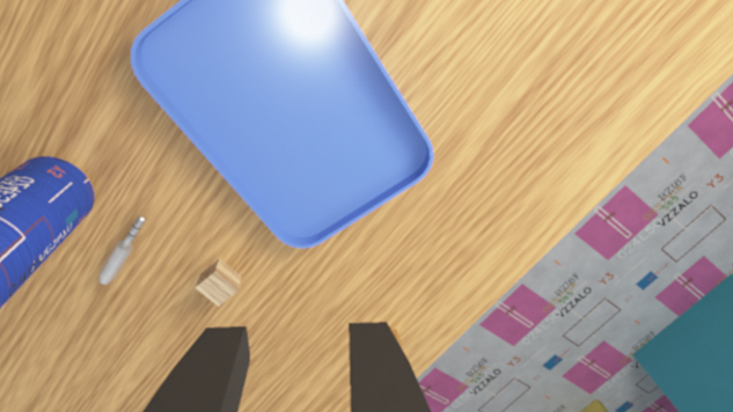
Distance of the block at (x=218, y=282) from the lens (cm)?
37 cm
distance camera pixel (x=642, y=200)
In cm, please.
124 cm
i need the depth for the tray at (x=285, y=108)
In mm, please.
333 mm
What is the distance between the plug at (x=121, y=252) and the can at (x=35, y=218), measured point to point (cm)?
9 cm
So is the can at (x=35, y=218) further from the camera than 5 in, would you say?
yes
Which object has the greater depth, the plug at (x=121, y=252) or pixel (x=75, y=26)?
the plug at (x=121, y=252)
